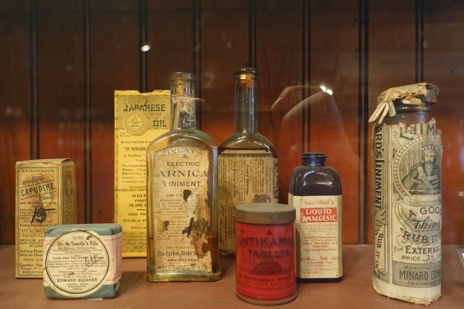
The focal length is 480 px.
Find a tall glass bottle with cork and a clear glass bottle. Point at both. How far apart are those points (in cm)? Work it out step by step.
Tall glass bottle with cork: pixel (181, 195), depth ≈ 33.5 cm
Clear glass bottle: pixel (406, 194), depth ≈ 30.3 cm
Gap across the image ≈ 14.6 cm
Depth gap = 33.5 − 30.3 = 3.2 cm
Straight-line distance = √(gap across the image² + depth gap²) = √(14.6² + 3.2²) = 14.9 cm
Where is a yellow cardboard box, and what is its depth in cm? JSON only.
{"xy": [133, 160], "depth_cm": 38.8}
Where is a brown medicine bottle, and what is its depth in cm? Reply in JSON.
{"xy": [317, 219], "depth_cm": 32.9}
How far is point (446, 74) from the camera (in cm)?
41.2
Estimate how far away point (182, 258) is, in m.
0.336
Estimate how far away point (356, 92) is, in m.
0.419
